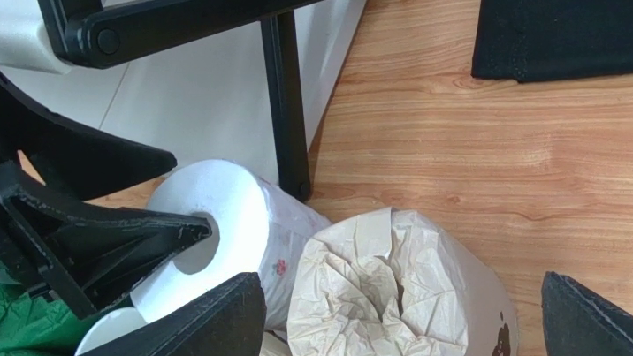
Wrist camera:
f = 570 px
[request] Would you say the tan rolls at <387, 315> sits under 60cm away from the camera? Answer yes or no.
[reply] yes
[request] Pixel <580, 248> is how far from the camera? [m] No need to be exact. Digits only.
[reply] 0.35
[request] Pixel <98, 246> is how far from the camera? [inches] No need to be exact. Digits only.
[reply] 13
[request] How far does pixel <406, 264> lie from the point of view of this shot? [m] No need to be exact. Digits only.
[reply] 0.28
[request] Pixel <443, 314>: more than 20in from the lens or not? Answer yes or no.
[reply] no
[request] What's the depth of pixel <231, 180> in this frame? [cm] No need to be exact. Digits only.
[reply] 36
